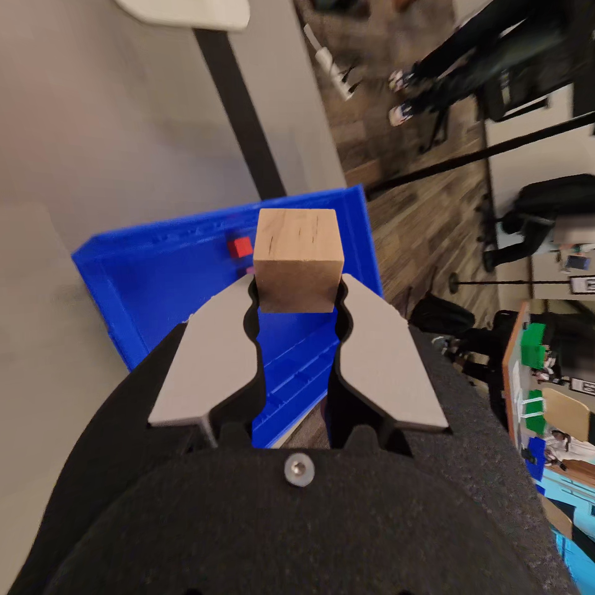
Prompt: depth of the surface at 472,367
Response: 240cm

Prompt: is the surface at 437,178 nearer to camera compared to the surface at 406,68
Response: no

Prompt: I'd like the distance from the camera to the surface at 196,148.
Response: 28cm

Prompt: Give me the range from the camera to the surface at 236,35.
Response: 31cm

